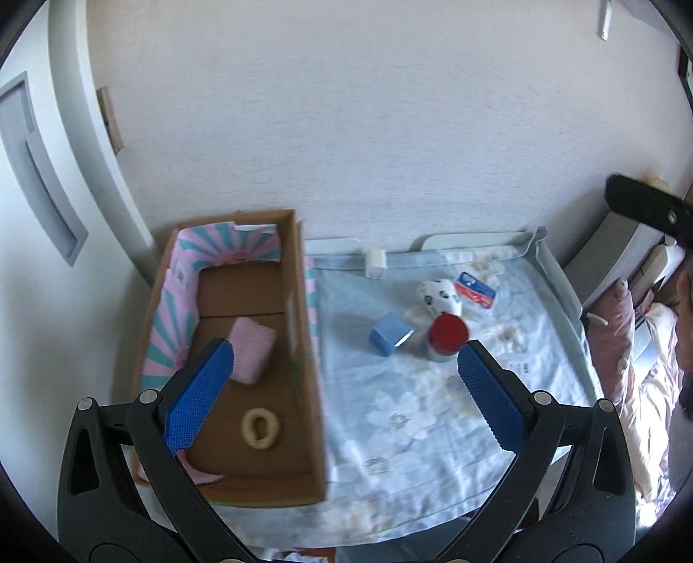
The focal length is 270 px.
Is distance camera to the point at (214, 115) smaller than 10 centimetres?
Nope

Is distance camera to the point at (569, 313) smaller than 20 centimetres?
Nope

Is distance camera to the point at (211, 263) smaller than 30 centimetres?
Nope

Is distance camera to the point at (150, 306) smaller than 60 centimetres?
Yep

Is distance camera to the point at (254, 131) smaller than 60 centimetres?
Yep

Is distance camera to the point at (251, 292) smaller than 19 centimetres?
Nope

